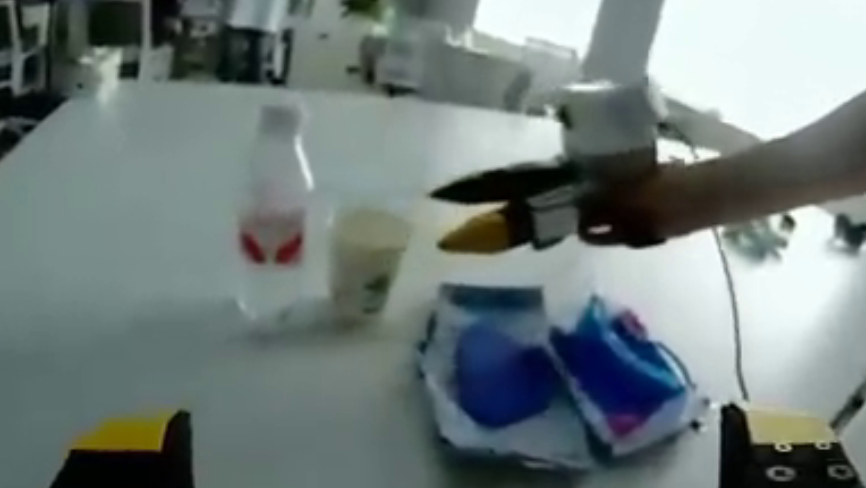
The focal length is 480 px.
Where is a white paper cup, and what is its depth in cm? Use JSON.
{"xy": [372, 239], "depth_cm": 39.3}
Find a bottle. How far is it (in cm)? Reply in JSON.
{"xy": [282, 182], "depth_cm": 31.8}
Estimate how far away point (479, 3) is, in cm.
443.3
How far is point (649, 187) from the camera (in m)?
0.361
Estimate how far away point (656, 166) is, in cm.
35.8
